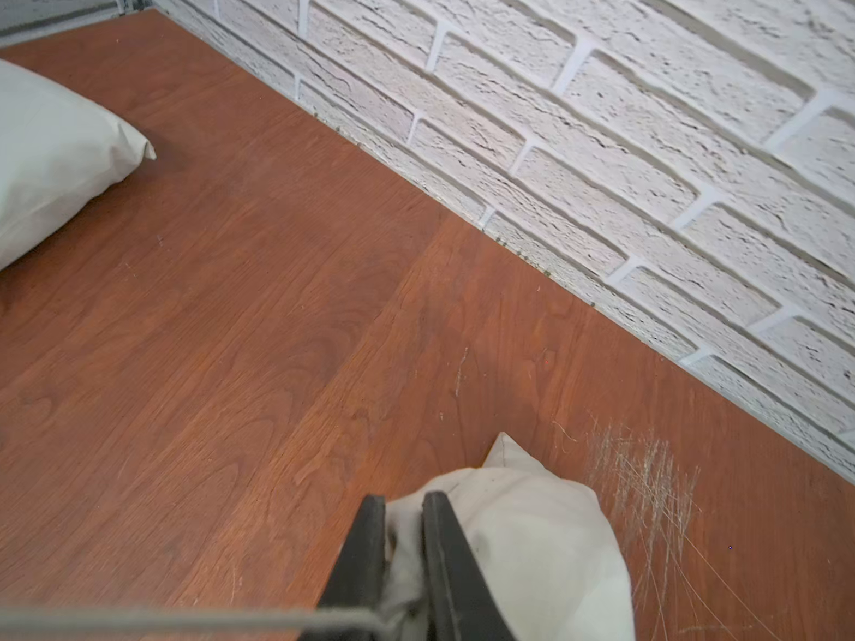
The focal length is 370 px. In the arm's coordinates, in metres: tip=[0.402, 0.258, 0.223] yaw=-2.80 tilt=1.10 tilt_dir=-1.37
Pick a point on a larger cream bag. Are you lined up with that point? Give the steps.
Larger cream bag: pixel (13, 148)
Spot straight below the gripper: (410, 517)
Gap right in the image ≈ -0.283 m
Gap up in the image ≈ 0.243 m
Image right, in the arm's axes = (cos(yaw), sin(yaw)) = (cos(-2.80), sin(-2.80)) = (-0.942, -0.335)
Image up, in the arm's axes = (-sin(yaw), cos(yaw)) = (0.335, -0.942)
Move = gap right × image right + gap up × image up = -0.283 × (-0.942, -0.335) + 0.243 × (0.335, -0.942) = (0.348, -0.134) m
Goal = tip + move = (0.402, 0.258) + (0.348, -0.134) = (0.750, 0.124) m
Distance to move = √(0.348² + (-0.134)²) = 0.373 m
Lined up (within 0.02 m)? 0.373 ≥ 0.02, so no
